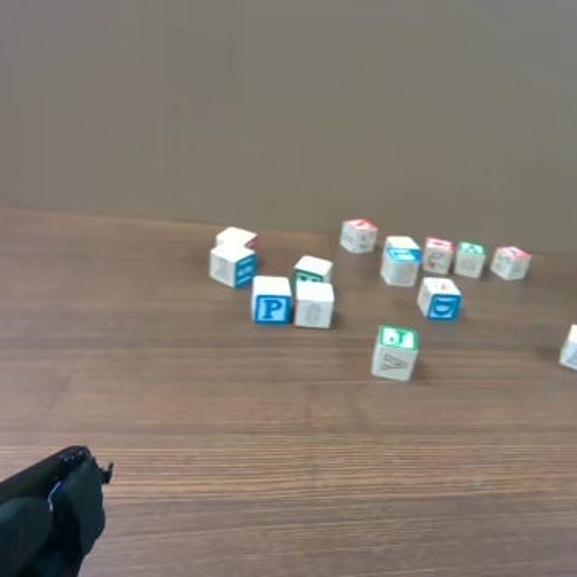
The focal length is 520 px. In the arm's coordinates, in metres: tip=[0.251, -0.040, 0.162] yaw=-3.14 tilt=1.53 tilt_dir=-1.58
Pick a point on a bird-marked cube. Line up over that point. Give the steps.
Bird-marked cube: at (396, 345)
Going straight down, the gripper lands: below the picture
Error right in the picture ≈ 0.058 m
Error up in the picture ≈ 0.264 m
Picture right, in the arm's axes = (cos(yaw), sin(yaw)) = (cos(-3.14), sin(-3.14)) = (-1.000, -0.002)
Picture up, in the arm's axes = (-sin(yaw), cos(yaw)) = (0.002, -1.000)
Move = error right × picture right + error up × picture up = 0.058 × (-1.000, -0.002) + 0.264 × (0.002, -1.000) = (-0.057, -0.264) m
Goal = tip + move = (0.251, -0.040) + (-0.057, -0.264) = (0.194, -0.304) m
Distance to move = √((-0.057)² + (-0.264)²) = 0.270 m
Lined up before moving (within 0.02 m)? 0.270 ≥ 0.02, so no
